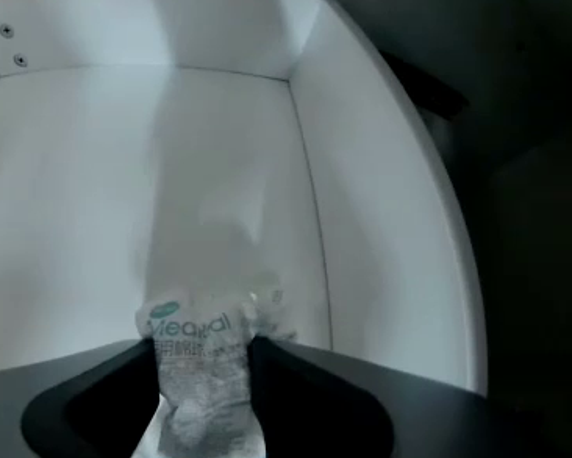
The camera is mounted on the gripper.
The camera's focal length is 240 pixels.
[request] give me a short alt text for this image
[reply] black gripper fingers pinching a crumpled packet above a white container.
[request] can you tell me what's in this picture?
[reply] a gripper with black fingers is holding a crumpled, mostly white plastic packet with green lettering over a white, box-like container with a dark area off to the right.
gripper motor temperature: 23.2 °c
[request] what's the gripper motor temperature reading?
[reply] 23.2 °c
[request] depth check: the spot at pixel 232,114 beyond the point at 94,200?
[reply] yep
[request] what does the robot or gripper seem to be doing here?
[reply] it seems to be picking up a crumpled packet from a white container or placing it there.
